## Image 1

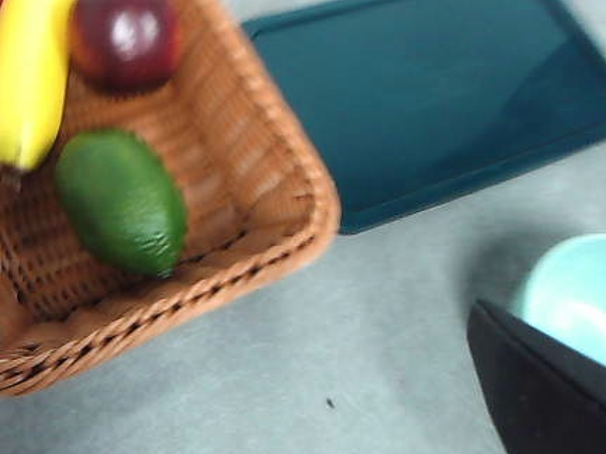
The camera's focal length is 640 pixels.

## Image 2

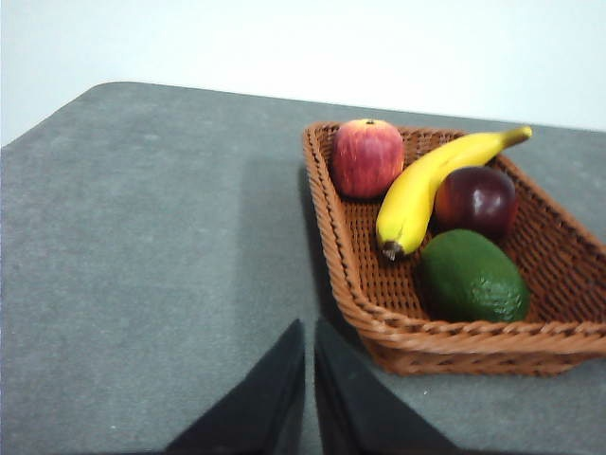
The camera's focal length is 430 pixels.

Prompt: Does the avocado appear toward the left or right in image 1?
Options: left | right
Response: left

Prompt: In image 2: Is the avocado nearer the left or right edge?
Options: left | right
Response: right

